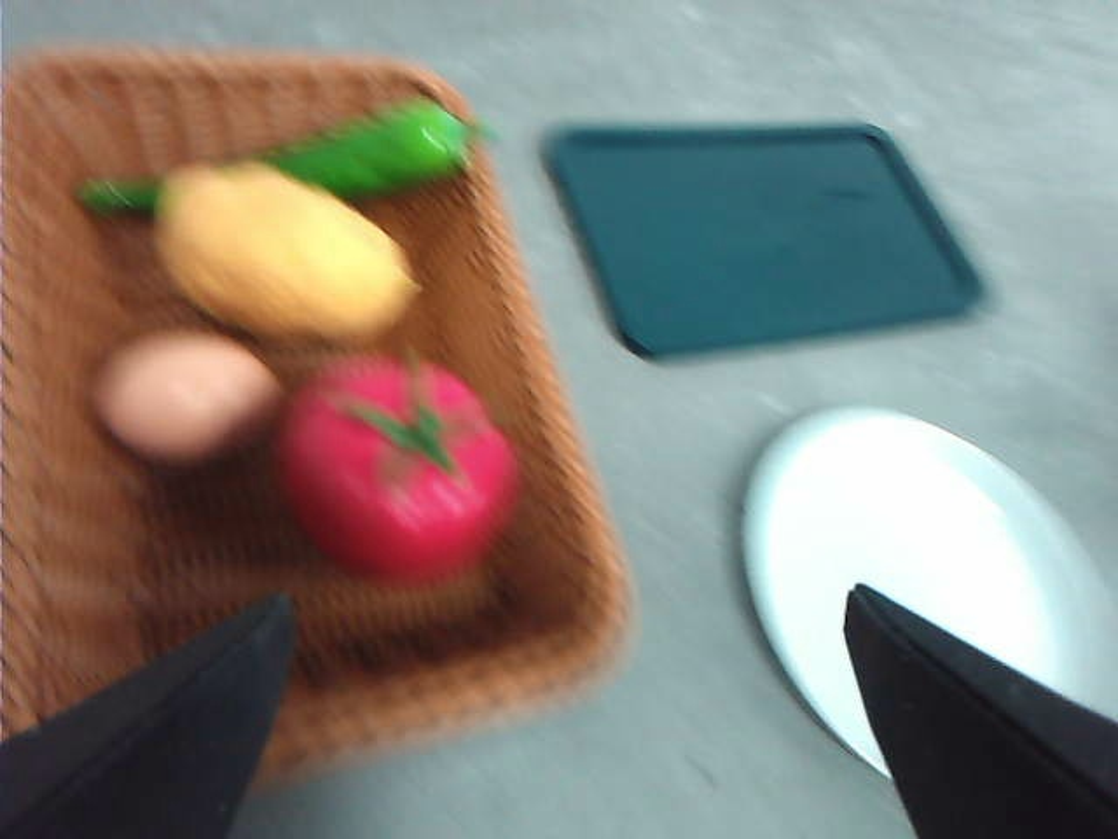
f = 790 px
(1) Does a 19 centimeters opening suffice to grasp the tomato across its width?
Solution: Yes
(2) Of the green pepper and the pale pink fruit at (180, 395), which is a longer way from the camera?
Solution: The green pepper
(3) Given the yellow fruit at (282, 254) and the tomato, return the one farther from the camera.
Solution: The yellow fruit
